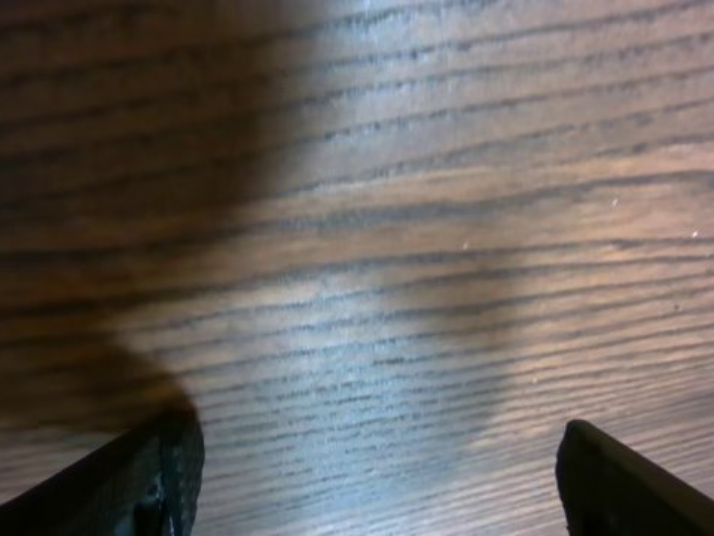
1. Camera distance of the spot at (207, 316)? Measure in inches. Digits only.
3.5
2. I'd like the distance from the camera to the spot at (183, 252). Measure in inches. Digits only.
3.2
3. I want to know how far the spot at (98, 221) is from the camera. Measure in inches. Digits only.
3.0
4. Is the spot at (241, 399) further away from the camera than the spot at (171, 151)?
Yes.
